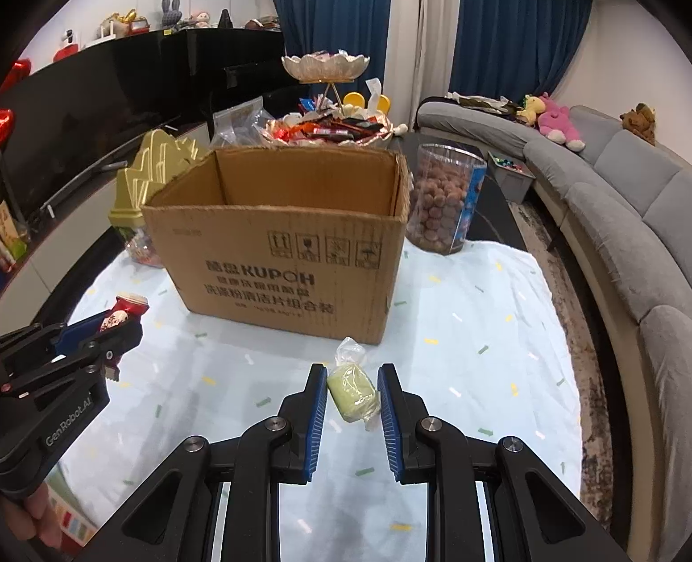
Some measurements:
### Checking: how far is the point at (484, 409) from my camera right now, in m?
It's about 0.221 m away.

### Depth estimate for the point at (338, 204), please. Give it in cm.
The camera is 32.6 cm from the point at (338, 204).

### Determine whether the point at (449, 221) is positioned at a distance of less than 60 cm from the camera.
yes

